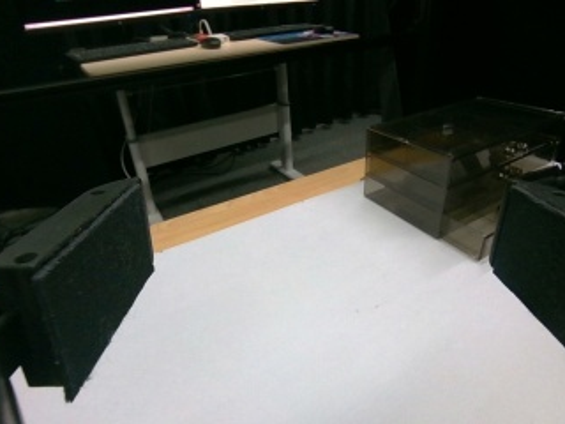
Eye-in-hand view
How far away does point column 103, row 147 sit from the point where this was shot? I need it in metres. Just the number.
=> 1.96
From this vantage point, how far off is point column 233, row 283? I need it in metres. Just the number.
=> 0.41
Does point column 48, row 99 appear deeper in the image than point column 80, row 105? Return a boolean.
=> False
How far off is point column 332, row 242 from whoever took this picture? I need it in metres. Just the number.
=> 0.46
From where this photo was taken, how far away is point column 152, row 20? I need it in metres. Just the number.
=> 1.53
I want to know how far point column 233, row 283 is from point column 80, row 105. I need it in metres. Just the number.
=> 1.76
Camera distance of point column 108, row 152? I need it in metres. Just the number.
=> 1.97
Please give distance of point column 48, row 99 from point column 152, row 20. I need it in metres. Just the number.
=> 0.77
